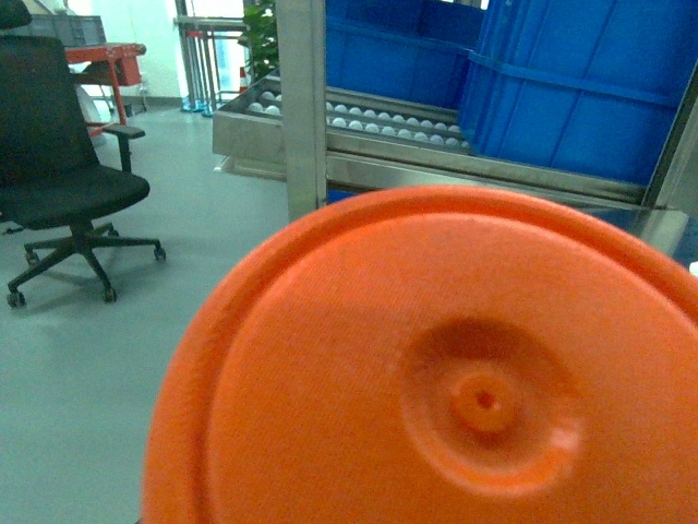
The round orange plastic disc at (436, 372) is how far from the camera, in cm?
7.3 cm.
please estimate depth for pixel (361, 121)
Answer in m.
1.011 m.
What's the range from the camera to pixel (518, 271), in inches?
3.0 in.
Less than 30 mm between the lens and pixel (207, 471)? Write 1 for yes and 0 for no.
0
